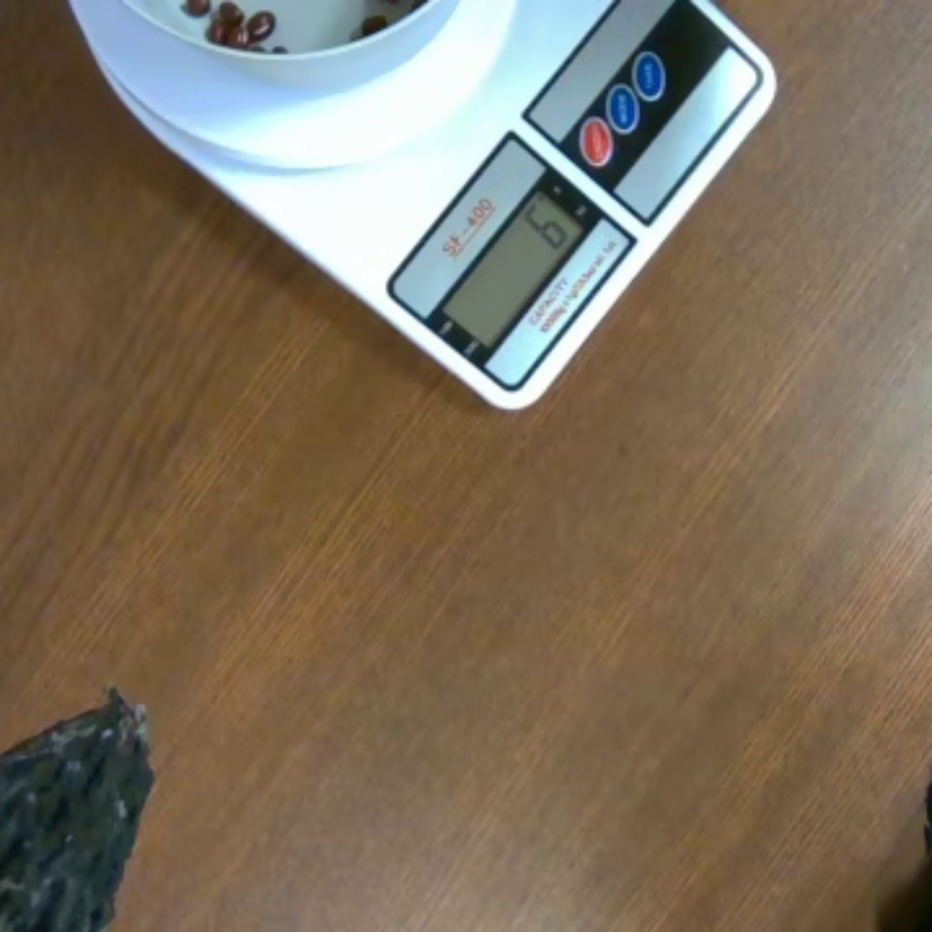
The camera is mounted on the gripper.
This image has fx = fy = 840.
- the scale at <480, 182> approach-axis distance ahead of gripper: 21.9 cm
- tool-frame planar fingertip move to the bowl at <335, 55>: 5.5 cm left, 7.3 cm up
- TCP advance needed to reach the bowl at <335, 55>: 16.7 cm
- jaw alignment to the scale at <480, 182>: 2.4 cm left, 3.5 cm up
